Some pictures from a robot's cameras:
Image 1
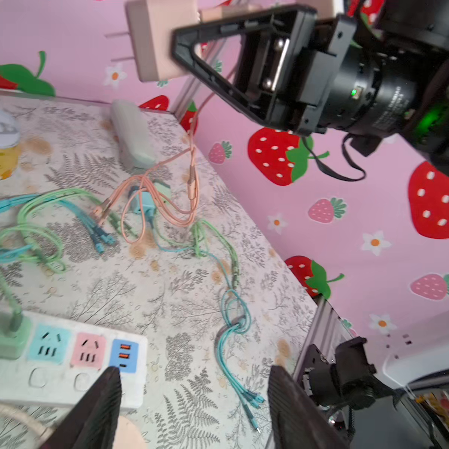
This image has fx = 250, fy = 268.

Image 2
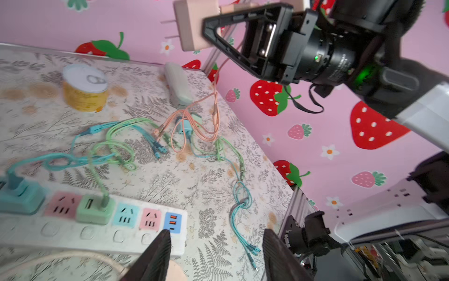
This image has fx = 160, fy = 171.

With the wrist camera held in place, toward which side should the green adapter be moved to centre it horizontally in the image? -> right
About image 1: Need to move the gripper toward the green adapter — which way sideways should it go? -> left
